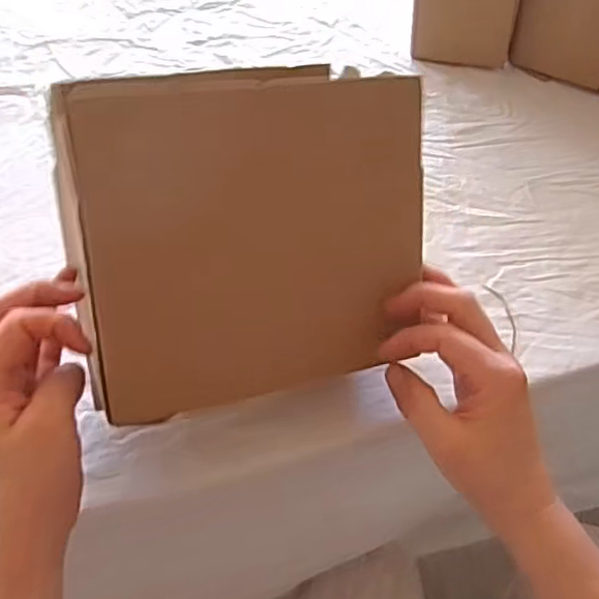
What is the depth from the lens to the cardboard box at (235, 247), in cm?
39.1
